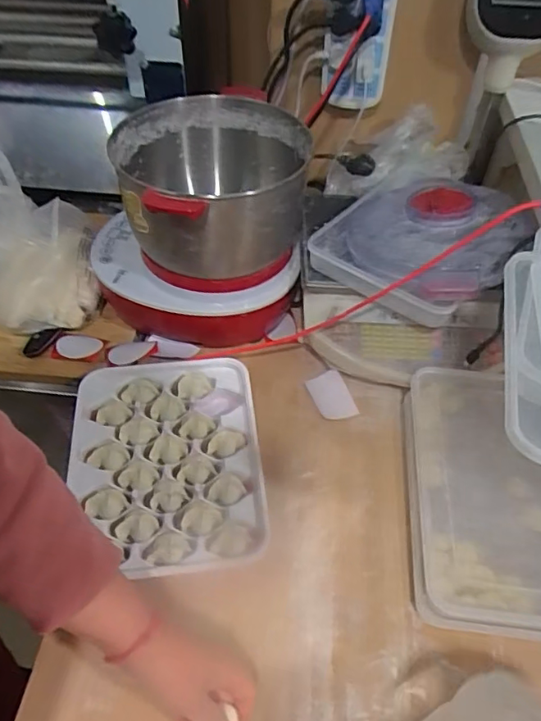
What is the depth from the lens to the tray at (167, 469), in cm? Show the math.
Edges: (164, 361), (164, 576)
True size parallel to the image plane ~ 26.2 cm
Size in the image = 576 - 361 = 215 px
Focal length ~ 540 px
Depth = focal length * true size / size in the image = 540 * 26.2 / 215 = 65.8 cm
